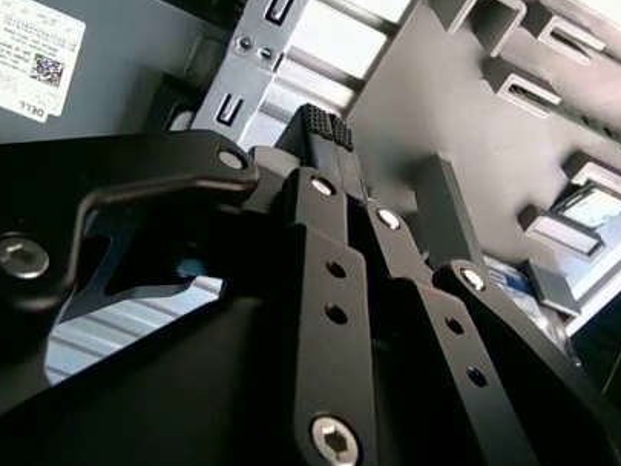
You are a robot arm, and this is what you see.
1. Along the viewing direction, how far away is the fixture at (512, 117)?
Approximately 37.8 centimetres.
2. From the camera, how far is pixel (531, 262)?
Close to 44.4 centimetres.
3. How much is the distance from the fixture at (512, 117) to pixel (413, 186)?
About 7.6 centimetres, straight-line.
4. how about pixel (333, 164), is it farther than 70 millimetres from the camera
Yes
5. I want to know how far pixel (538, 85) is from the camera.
Roughly 34.5 centimetres from the viewpoint.
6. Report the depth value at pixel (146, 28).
It's 19.0 centimetres away.
